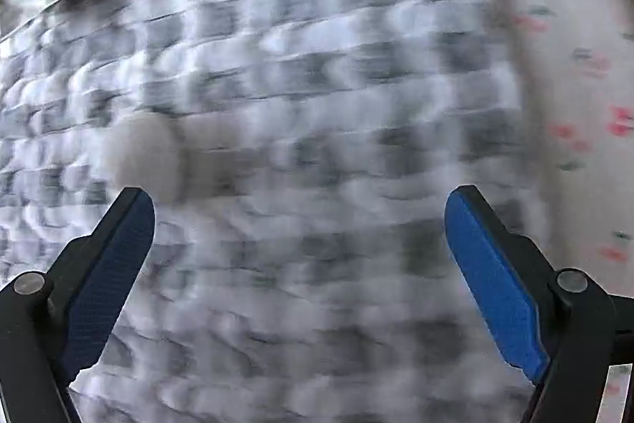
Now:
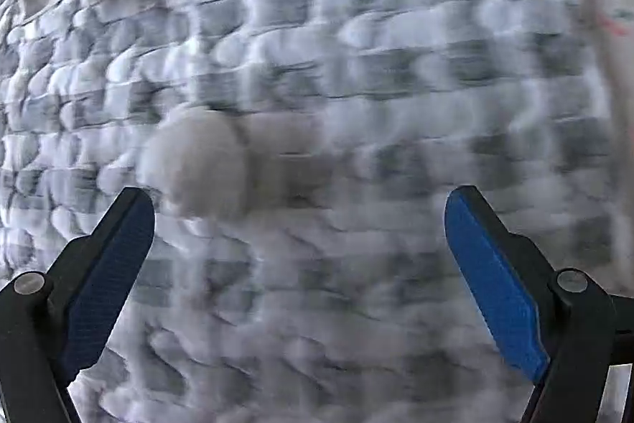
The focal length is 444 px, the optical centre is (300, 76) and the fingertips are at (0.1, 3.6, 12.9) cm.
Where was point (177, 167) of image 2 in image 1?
[121, 162]
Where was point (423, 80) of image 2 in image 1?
[335, 80]
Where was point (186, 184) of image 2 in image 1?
[128, 177]
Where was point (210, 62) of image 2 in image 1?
[153, 71]
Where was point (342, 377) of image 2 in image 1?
[267, 349]
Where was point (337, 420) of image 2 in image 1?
[265, 391]
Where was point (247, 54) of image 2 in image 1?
[184, 63]
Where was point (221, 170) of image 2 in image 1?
[159, 164]
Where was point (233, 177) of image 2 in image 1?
[170, 170]
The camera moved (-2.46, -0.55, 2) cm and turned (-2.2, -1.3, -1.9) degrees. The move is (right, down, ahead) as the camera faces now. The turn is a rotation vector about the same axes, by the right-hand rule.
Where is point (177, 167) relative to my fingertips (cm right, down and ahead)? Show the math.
Same point in image 1: (121, 162)
Lens distortion: too large to triangulate
Depth ~ 13.1 cm
Right of the camera ~ -3.8 cm
Down from the camera ~ 2.8 cm
Offset = (right, down, depth) - fingertips = (-3.8, 2.8, 13.1) - (0.1, 3.6, 12.9) = (-3.9, -0.8, 0.2) cm
Between the fingers? maybe
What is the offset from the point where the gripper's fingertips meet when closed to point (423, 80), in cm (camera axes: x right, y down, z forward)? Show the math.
Same point in image 1: (335, 80)
Lens distortion: small
Corrected for the turn = (335, 80) rotated by (2.2, 1.3, 1.9) degrees = (345, 64)
Disparity in x = 345 - 423 = -78 px
Pixels from centre = 345 - 300 = 45 px
Depth = (focal length * move right - pixels from centre * move ahead) / disparity = (444 * (-2.46) - 45 * 2) / (-78) = (-1092.24 - 90) / (-78) = -1182.24 / (-78) = 15.2 cm
Right of the camera = (x - centre x) * depth / focal length = (423 - 300) * 15.2 / 444 = 4.2 cm
Down from the camera = (y - centre y) * depth / focal length = (80 - 76) * 15.2 / 444 = 0.1 cm
Offset = (right, down, depth) - fingertips = (4.2, 0.1, 15.2) - (0.1, 3.6, 12.9) = (4.1, -3.5, 2.3) cm
Between the fingers? no
